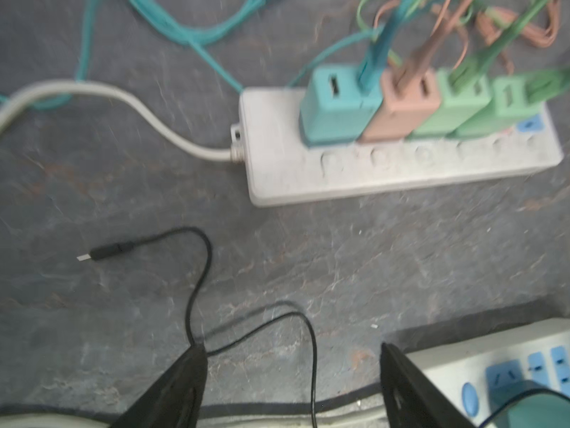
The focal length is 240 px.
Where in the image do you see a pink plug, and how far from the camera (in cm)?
(405,107), 14.3 cm

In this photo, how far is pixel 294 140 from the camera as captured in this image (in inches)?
6.87

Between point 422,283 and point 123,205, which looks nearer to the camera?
point 123,205

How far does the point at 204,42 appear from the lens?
0.687 ft

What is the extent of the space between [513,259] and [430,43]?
22.5 cm

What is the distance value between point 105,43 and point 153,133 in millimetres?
79

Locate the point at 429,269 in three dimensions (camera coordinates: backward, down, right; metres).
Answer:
(-0.209, 0.046, 0.130)

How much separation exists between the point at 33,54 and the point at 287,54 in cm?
19.5

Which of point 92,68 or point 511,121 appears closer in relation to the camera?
point 511,121

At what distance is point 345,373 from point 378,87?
0.615 ft

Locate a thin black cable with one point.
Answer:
(202, 280)

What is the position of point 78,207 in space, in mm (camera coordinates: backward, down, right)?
(-171, -4, -143)

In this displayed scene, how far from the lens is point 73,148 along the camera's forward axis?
178mm

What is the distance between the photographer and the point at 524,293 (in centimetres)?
22.1

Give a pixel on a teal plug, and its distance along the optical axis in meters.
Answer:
[335,107], 0.133 meters

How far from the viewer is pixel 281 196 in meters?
0.170

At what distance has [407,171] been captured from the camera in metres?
0.188

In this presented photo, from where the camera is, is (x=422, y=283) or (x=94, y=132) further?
(x=422, y=283)

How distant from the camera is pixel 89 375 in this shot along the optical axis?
15.5 cm

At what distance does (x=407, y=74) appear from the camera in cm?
13.1
